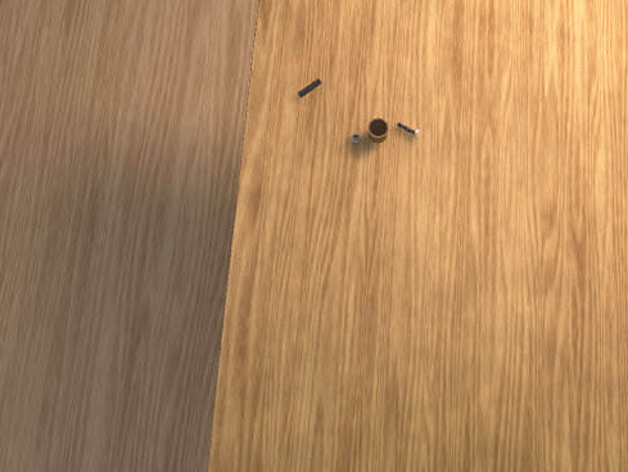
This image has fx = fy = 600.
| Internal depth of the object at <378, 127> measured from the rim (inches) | 1.1 |
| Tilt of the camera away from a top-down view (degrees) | 12 |
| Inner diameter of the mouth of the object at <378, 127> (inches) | 1.2 |
